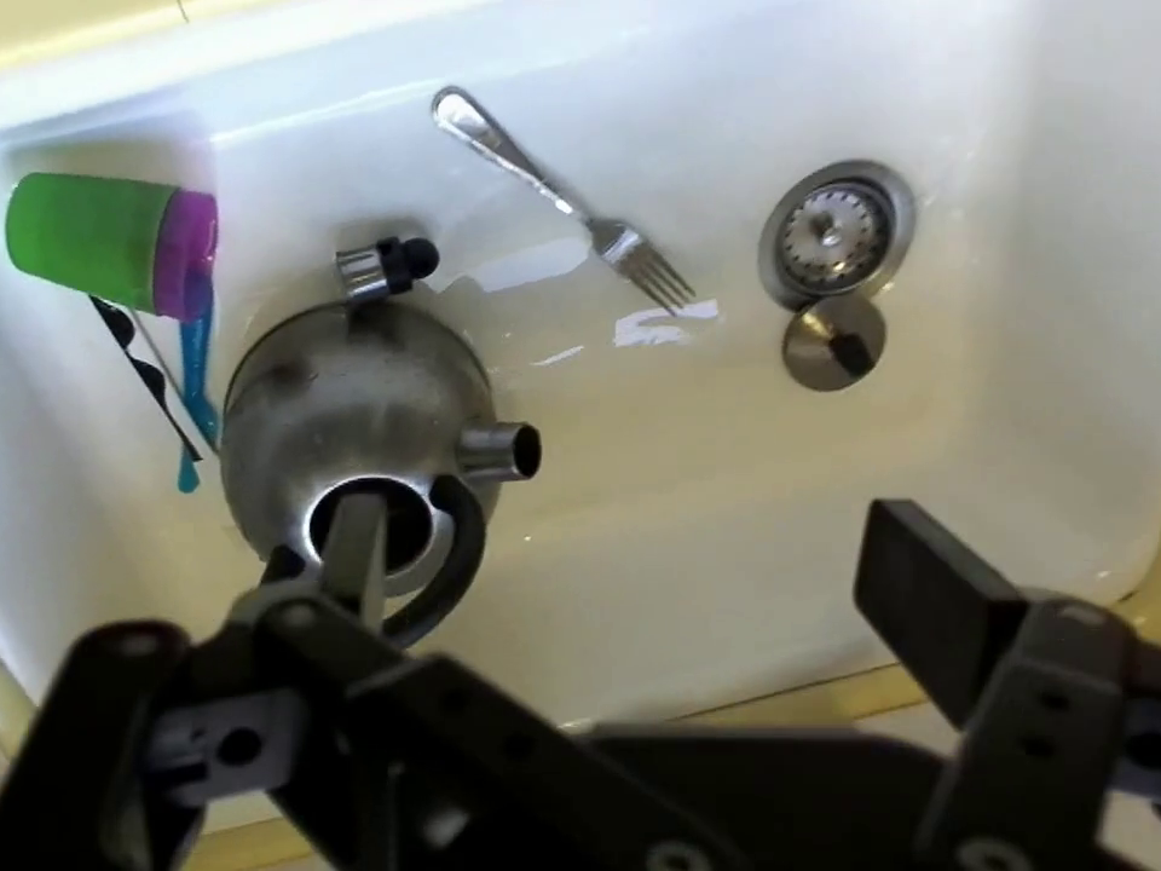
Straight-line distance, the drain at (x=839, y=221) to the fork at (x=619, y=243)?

161 millimeters.

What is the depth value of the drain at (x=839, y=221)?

610 millimeters.

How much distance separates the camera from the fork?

580 millimeters.

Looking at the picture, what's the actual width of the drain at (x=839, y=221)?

109 millimeters.

